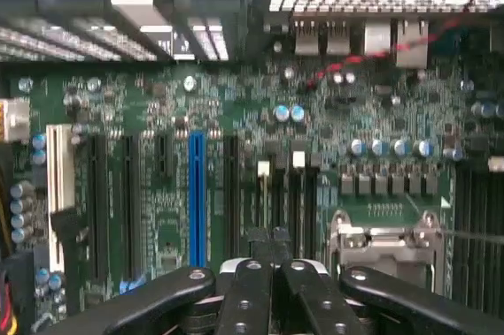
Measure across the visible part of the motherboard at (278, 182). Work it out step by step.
Physical size ≈ 27.2 cm
Edges: (11, 193), (453, 176)
Apparent size = √((453 − 11)² + (193 − 176)²) = 442 px
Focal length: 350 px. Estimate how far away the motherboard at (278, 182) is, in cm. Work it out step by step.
Distance from the camera = focal length × physical size ÷ apparent size = 350 × 27.2 ÷ 442 = 21.5 cm
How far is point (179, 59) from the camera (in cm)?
20.4
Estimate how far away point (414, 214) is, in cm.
21.7
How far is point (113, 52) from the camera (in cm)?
18.0
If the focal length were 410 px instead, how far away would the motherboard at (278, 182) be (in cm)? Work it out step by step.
Distance from the camera = focal length × physical size ÷ apparent size = 410 × 27.2 ÷ 442 = 25.2 cm
